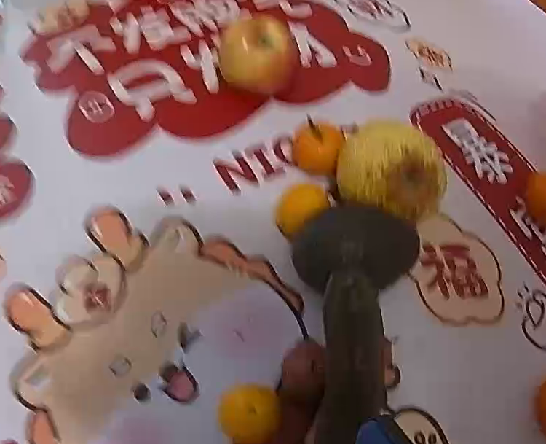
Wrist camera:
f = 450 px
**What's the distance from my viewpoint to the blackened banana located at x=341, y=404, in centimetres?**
About 19.1 centimetres

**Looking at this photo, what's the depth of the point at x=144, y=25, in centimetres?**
About 42.0 centimetres

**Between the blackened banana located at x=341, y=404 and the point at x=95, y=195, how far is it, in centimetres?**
About 21.0 centimetres

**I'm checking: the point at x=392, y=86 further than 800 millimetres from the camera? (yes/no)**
No

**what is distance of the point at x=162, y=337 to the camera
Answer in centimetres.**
About 23.9 centimetres

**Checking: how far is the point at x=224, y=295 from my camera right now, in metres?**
About 0.259 metres

